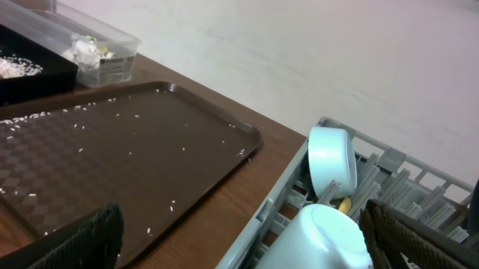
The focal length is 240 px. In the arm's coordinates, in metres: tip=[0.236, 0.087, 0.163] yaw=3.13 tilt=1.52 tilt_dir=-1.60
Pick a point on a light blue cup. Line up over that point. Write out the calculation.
Light blue cup: pixel (330, 146)
Where the gripper would land: below the picture
Error right in the picture ≈ 0.152 m
Error up in the picture ≈ 0.225 m
Picture right, in the arm's axes = (cos(yaw), sin(yaw)) = (cos(3.13), sin(3.13)) = (-1.000, 0.012)
Picture up, in the arm's axes = (-sin(yaw), cos(yaw)) = (-0.012, -1.000)
Move = error right × picture right + error up × picture up = 0.152 × (-1.000, 0.012) + 0.225 × (-0.012, -1.000) = (-0.155, -0.223) m
Target = tip + move = (0.236, 0.087) + (-0.155, -0.223) = (0.081, -0.136) m
Length of the move = √((-0.155)² + (-0.223)²) = 0.272 m
Already lined up (within 0.02 m)? 0.272 ≥ 0.02, so no
